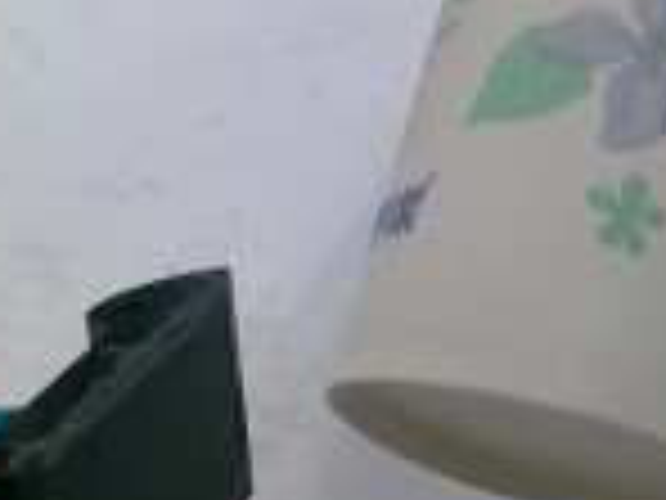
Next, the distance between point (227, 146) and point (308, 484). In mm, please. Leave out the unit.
154
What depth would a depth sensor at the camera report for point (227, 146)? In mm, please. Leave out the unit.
371
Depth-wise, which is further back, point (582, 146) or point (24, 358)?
point (24, 358)
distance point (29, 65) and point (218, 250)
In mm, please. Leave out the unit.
139
